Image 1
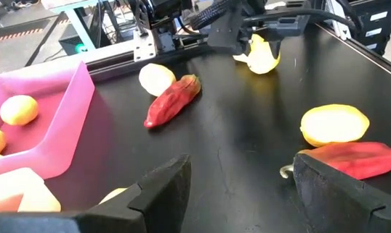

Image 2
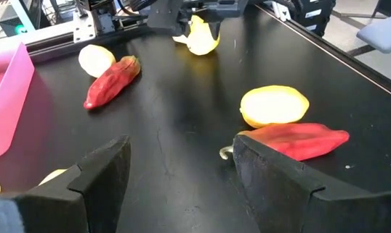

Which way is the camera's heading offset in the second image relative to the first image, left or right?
right
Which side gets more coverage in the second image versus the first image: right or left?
right
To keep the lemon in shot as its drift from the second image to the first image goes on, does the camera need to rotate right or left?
right
